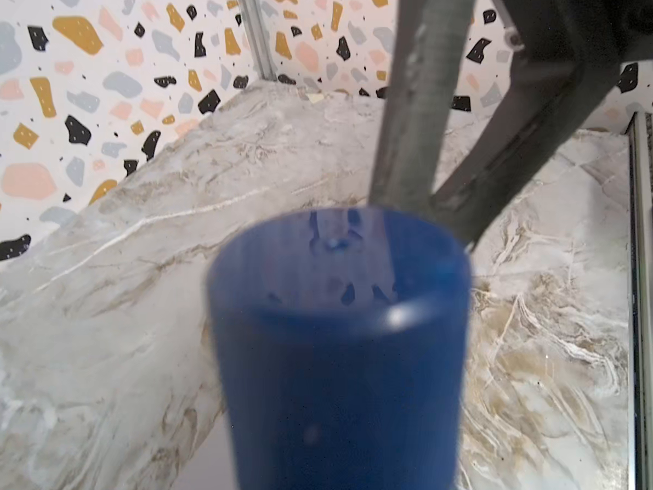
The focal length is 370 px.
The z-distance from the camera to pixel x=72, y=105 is 22 in.
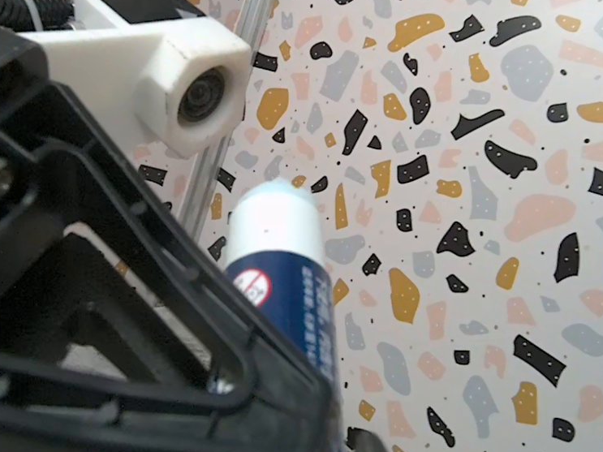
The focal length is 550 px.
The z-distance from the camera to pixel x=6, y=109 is 4 in.
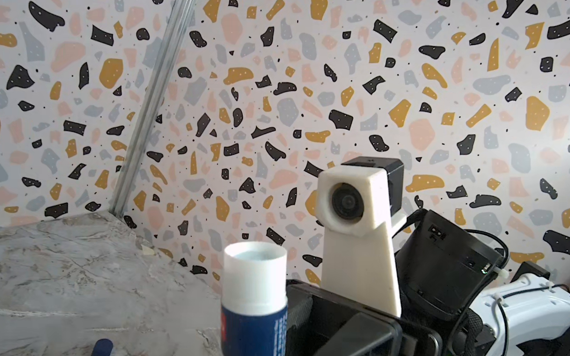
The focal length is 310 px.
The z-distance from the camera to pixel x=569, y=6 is 25 in.
